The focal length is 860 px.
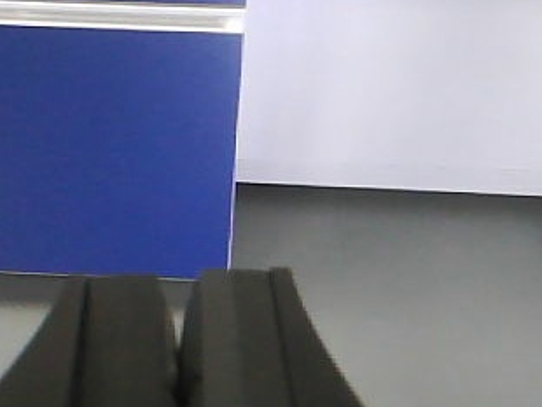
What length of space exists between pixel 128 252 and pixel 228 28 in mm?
386

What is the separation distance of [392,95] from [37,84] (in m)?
0.677

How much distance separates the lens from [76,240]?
1250 millimetres

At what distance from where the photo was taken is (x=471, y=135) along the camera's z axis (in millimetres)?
1589

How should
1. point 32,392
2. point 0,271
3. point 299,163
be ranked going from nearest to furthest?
point 32,392 → point 0,271 → point 299,163

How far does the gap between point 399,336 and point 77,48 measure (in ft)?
2.187

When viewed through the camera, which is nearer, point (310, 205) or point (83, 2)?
point (83, 2)

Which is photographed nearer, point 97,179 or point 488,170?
point 97,179

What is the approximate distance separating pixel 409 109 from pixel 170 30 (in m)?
0.618

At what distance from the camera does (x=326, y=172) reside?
1628mm

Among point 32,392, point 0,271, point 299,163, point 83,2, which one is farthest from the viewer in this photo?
point 299,163

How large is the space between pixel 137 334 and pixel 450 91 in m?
1.487

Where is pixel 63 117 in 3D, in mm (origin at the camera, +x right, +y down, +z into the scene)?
(-274, -112, 1128)

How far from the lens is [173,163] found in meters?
1.177

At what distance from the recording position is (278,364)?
0.308 ft

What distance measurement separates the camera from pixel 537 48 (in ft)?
4.902

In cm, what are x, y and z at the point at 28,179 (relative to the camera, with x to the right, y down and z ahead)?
(-33.6, -3.2, 118.5)

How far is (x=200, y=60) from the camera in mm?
1086

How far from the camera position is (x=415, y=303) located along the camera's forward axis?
1.446m

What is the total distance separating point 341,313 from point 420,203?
1.151 feet

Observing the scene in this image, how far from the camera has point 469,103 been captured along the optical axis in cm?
155.2

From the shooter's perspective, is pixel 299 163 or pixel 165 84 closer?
pixel 165 84

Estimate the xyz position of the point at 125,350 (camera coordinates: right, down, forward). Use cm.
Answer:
(-1.6, 1.6, 9.7)
